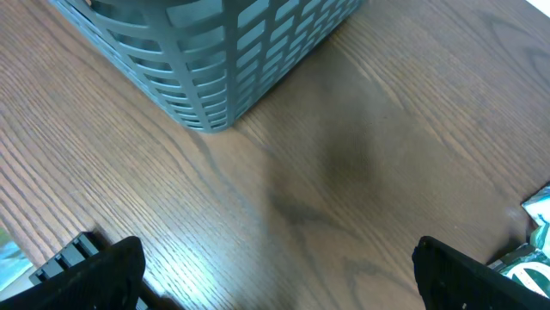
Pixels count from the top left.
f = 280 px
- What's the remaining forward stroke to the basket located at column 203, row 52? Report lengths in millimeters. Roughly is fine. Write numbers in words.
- One hundred seven millimetres.
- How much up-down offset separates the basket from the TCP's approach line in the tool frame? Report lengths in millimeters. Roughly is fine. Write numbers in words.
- Up: fifty-four millimetres.
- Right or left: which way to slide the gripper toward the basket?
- Left.
